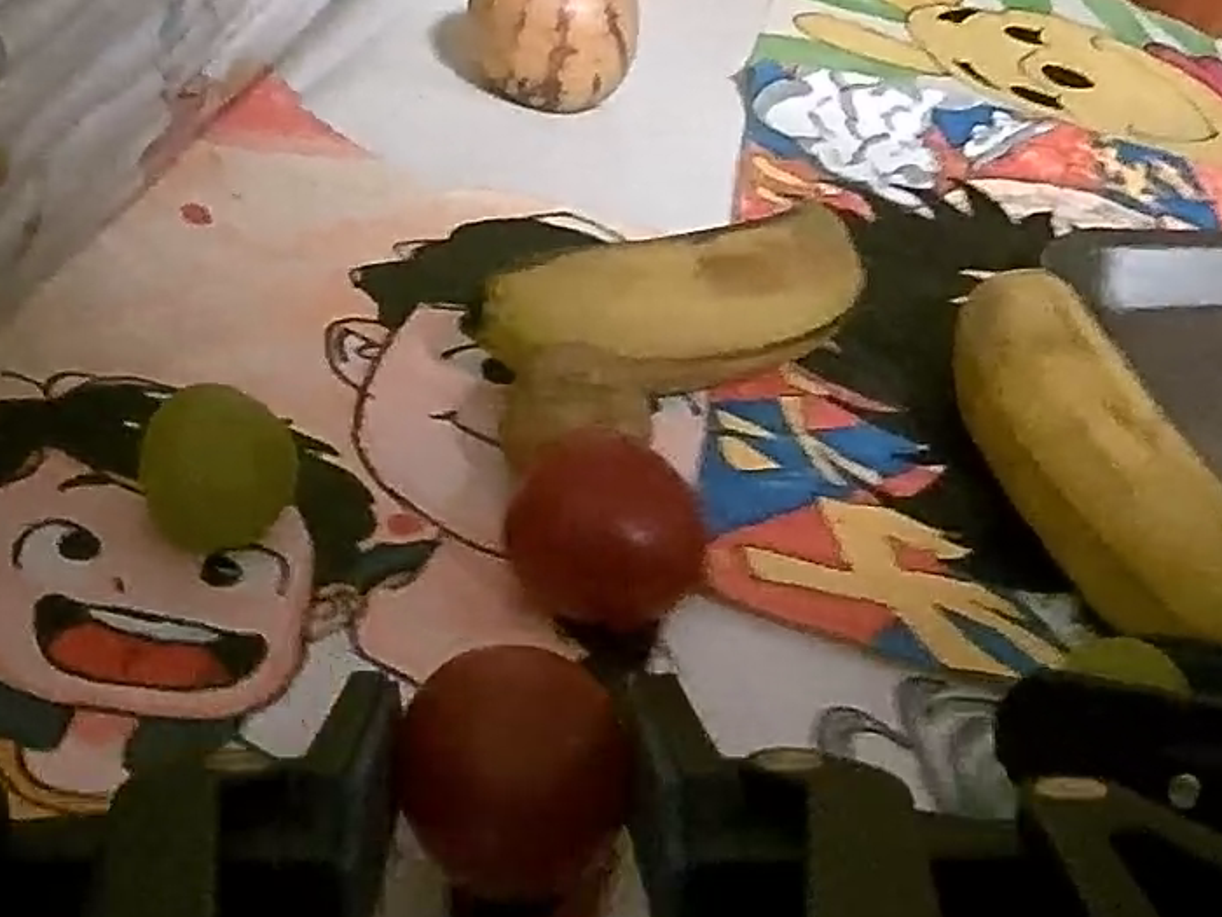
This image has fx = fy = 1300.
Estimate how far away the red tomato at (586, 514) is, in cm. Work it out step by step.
Physical size ≈ 3.1 cm
Opposite edges: (538, 461), (671, 607)
Apparent size = sqrt((671 - 538)^2 + (607 - 461)^2) = 197 px
Distance from the camera = focal length * physical size / apparent size = 1300 * 3.1 / 197 = 20.5 cm
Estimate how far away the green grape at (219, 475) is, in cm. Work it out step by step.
Physical size ≈ 2.7 cm
Opposite edges: (219, 385), (219, 551)
Apparent size = 551 - 385 = 166 px
Distance from the camera = focal length * physical size / apparent size = 1300 * 2.7 / 166 = 21.1 cm
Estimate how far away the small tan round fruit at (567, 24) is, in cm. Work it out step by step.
Physical size ≈ 4.9 cm
Opposite edges: (470, 24), (638, 24)
Apparent size = 638 - 470 = 168 px
Distance from the camera = focal length * physical size / apparent size = 1300 * 4.9 / 168 = 37.9 cm
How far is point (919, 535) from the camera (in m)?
0.242
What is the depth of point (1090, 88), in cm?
50.0
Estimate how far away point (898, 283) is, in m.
0.326
